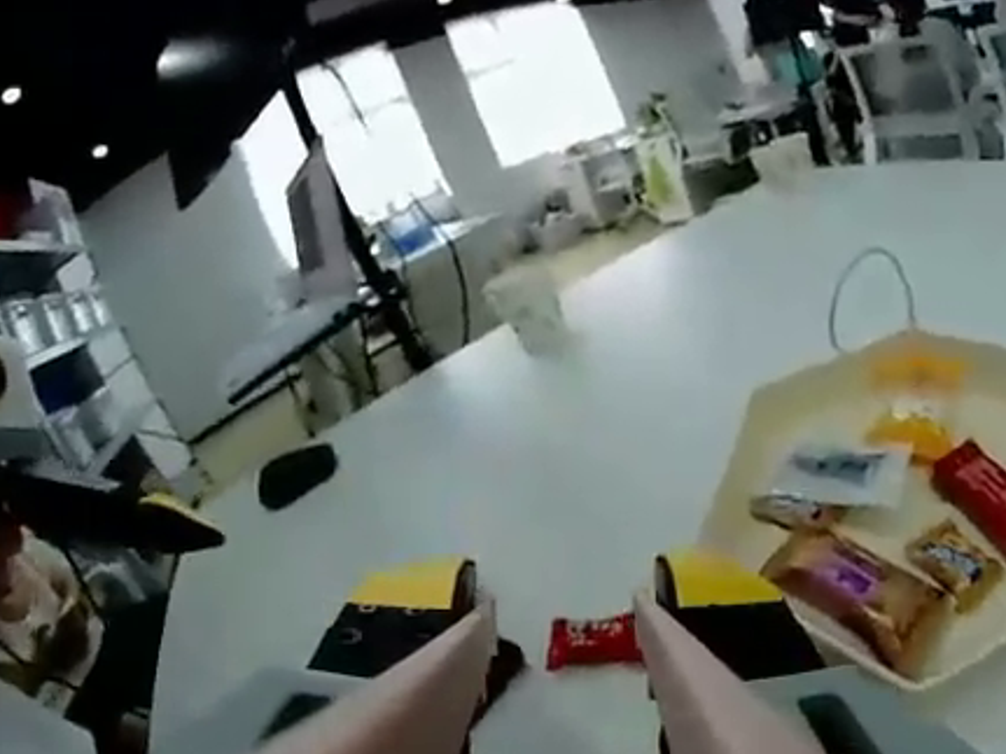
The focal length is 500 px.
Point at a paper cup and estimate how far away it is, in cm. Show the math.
Location: (524, 299)
Opposite edges: (514, 272), (542, 354)
Size in pixels = √((542 - 514)² + (354 - 272)²) = 87 px
True size ≈ 9.4 cm
Depth = focal length × true size / size in pixels = 500 × 9.4 / 87 = 54.0 cm
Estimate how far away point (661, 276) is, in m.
0.640
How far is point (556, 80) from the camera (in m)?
4.943
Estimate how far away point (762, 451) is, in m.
0.248
